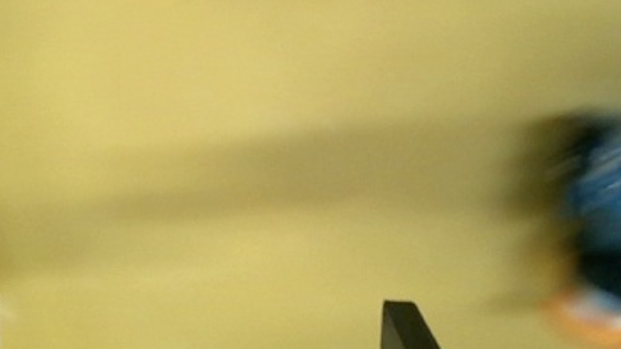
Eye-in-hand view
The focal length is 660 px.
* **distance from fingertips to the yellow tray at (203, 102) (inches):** 3.4
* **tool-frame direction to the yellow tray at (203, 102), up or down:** up
